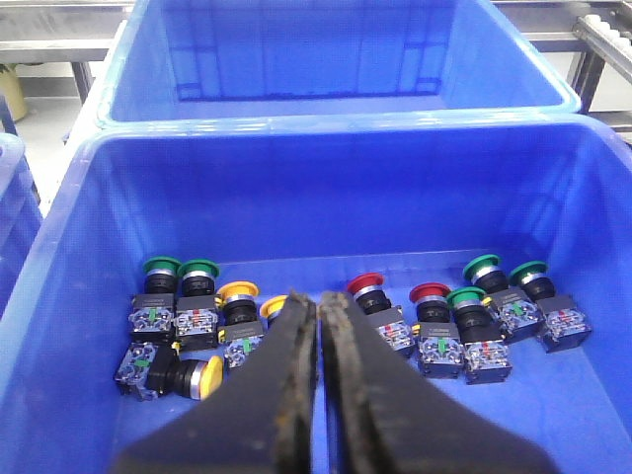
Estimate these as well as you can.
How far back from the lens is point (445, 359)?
It's 15.7 inches away.
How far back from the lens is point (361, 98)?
It's 28.9 inches away.
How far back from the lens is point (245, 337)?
It's 15.9 inches away.
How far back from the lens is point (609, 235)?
It's 15.5 inches away.
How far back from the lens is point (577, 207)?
It's 17.0 inches away.
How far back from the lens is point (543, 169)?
It's 17.5 inches away.
